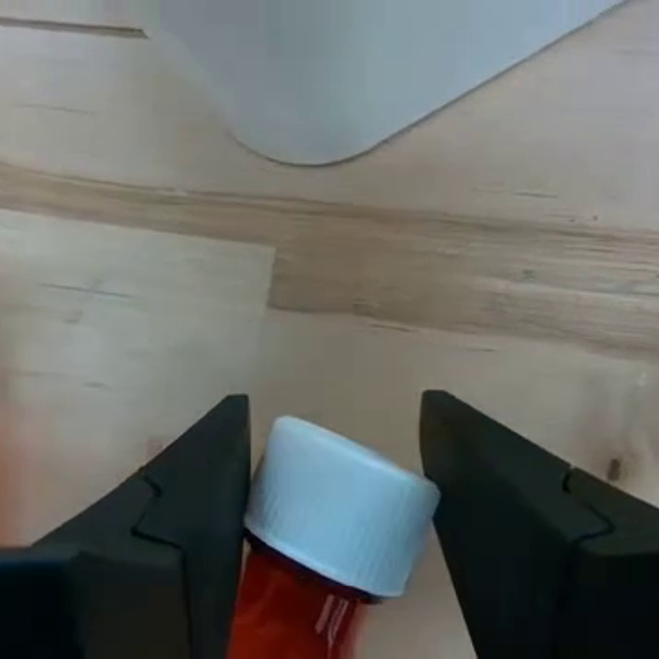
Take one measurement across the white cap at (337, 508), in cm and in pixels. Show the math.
Actual span ≈ 1.9 cm
Opposite edges: (310, 568), (366, 449)
Span in pixels = sqrt((366 - 310)^2 + (568 - 449)^2) = 132 px
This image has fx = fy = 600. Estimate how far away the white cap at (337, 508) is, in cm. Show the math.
Depth = focal length * actual span / span in pixels = 600 * 1.9 / 132 = 8.6 cm
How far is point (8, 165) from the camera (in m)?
0.14
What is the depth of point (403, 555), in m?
0.09
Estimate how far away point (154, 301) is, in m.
0.13
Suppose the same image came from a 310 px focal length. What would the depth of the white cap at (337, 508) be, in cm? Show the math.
Depth = focal length * actual span / span in pixels = 310 * 1.9 / 132 = 4.5 cm
